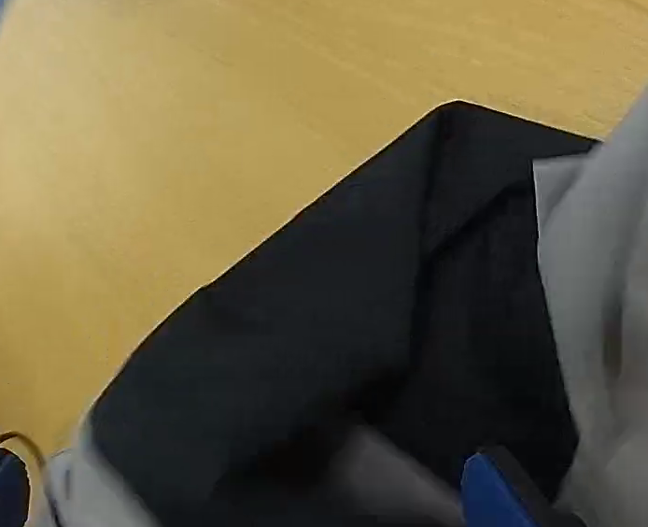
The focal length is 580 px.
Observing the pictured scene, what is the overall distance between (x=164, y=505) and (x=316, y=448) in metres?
0.068

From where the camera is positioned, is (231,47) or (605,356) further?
(231,47)

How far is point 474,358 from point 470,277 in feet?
0.095

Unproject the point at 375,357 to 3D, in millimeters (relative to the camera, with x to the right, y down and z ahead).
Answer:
(19, 34, 210)

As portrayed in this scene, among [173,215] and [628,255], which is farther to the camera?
[173,215]

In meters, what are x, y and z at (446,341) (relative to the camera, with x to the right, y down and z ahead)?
(0.046, 0.028, 0.207)

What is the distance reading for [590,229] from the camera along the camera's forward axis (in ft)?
0.565

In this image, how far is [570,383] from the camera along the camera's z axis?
0.178 meters

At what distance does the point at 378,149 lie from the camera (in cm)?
25.7

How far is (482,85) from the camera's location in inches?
8.99

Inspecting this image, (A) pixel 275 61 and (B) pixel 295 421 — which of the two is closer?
(B) pixel 295 421

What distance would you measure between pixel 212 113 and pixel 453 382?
214 mm

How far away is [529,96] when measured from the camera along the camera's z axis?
21.5cm

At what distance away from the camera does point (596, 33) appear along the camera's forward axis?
199mm

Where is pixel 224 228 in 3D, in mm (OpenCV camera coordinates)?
(-55, -20, 314)

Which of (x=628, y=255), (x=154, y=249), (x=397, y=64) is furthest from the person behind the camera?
(x=154, y=249)

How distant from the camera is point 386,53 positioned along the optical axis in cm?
25.8

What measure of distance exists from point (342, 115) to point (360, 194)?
60mm

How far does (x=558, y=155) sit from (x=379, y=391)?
0.367 ft

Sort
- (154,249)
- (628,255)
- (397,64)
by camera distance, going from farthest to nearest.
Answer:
(154,249) > (397,64) > (628,255)

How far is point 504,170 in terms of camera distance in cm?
20.4

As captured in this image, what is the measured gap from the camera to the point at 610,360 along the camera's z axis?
0.171m

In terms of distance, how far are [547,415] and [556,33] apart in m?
0.149
